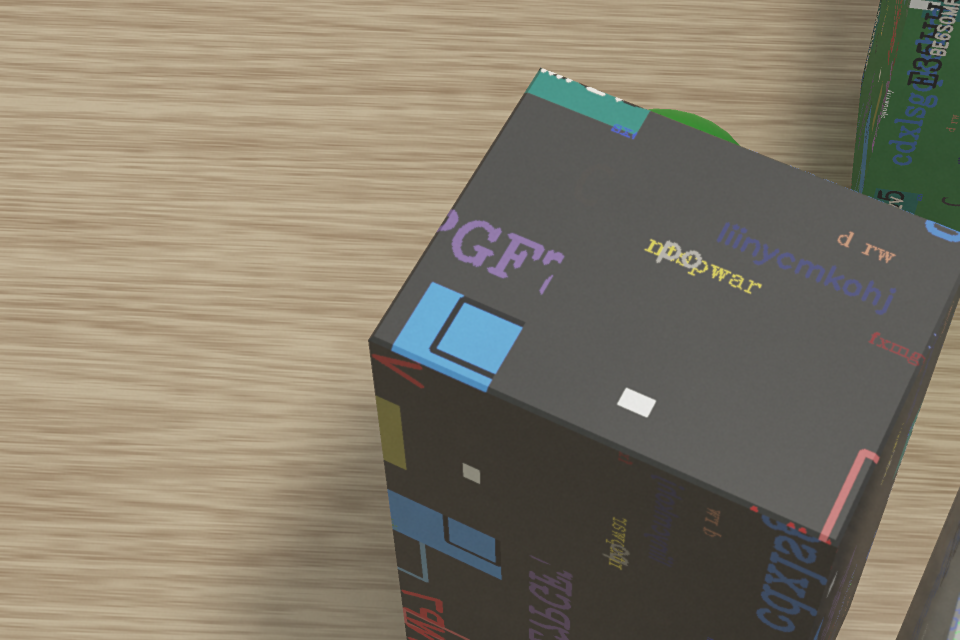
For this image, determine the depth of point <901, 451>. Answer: 41.1cm
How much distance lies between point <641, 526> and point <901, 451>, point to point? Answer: 7.9cm
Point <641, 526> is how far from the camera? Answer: 35.8cm
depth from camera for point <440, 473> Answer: 38.2cm
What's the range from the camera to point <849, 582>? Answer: 43.4cm
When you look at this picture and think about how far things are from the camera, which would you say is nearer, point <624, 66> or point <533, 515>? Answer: point <533, 515>
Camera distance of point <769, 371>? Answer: 34.5cm
